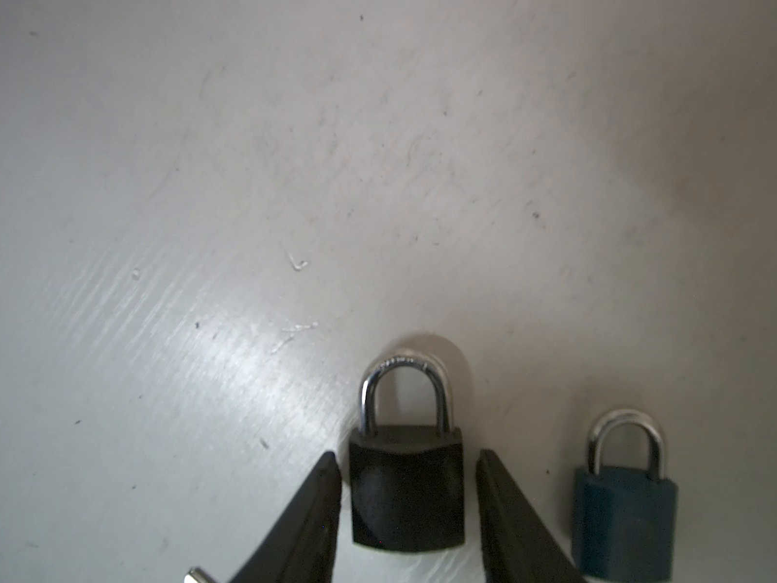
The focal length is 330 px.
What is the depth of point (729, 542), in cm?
9.5
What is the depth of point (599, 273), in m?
0.093
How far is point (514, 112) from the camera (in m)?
0.092
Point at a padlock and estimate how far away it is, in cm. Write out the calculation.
Location: (405, 460)
Opposite edges: (349, 452), (462, 449)
Span in pixels = √((462 - 349)² + (452 - 449)²) = 113 px
Physical span ≈ 3.1 cm
Distance from the camera = focal length × physical span / span in pixels = 330 × 3.1 / 113 = 9.1 cm
